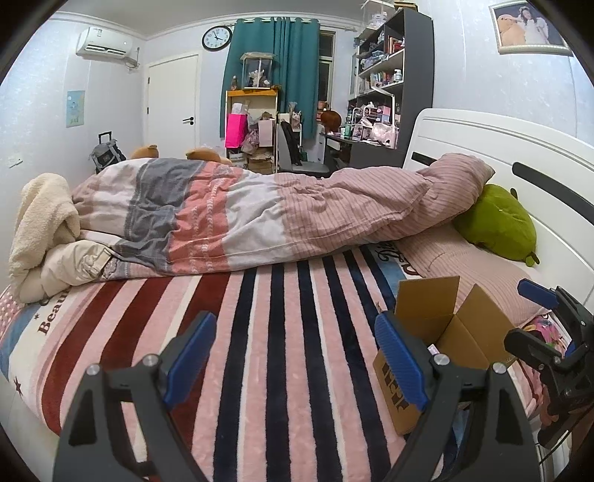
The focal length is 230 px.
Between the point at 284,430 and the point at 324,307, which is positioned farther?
the point at 324,307

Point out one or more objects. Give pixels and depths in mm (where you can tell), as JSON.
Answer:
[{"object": "striped blanket", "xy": [278, 334], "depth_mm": 409}, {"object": "white headboard", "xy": [520, 148]}]

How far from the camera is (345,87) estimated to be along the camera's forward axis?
231.5 centimetres

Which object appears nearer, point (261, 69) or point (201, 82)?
point (261, 69)

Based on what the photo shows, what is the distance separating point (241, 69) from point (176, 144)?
52.70 inches

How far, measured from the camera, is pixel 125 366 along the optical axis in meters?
0.281

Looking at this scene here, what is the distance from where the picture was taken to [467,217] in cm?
59.7

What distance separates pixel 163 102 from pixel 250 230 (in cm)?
313.8

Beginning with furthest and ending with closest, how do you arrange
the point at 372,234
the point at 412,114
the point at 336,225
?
1. the point at 412,114
2. the point at 372,234
3. the point at 336,225

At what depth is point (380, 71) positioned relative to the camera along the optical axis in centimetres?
154.0

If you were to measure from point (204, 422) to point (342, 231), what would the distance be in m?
0.508

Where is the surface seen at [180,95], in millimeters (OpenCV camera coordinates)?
(-1548, -2088, 2244)

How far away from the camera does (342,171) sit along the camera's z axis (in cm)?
86.0

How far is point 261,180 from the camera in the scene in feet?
2.334

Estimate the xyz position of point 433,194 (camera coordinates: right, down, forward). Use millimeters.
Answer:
(405, -166, 572)

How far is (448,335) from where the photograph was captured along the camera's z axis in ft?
1.057

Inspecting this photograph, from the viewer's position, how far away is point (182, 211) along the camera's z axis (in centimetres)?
55.1

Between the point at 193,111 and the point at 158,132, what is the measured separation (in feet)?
2.037
